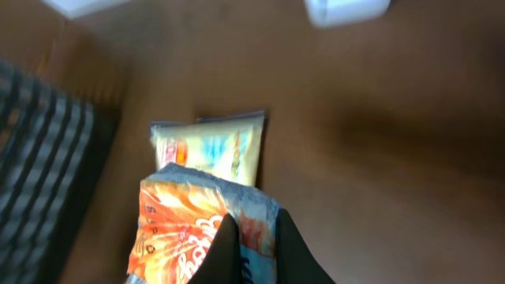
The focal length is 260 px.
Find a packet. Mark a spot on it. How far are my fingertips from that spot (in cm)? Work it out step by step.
Where the fingertips would meet: at (249, 234), depth ≈ 9.5 cm
Packet: at (213, 146), depth ≈ 28.5 cm
Ahead = object depth − fingertip depth = 28.5 − 9.5 = 19.0 cm
Right of the fingertips ≈ -4.0 cm
Down from the fingertips ≈ -2.9 cm
Distance = √(ahead² + right² + down²) = √(19.0² + (-4.0)² + (-2.9)²) = 19.6 cm
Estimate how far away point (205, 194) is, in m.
0.095
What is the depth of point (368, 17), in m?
0.284
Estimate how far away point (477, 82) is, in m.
0.221
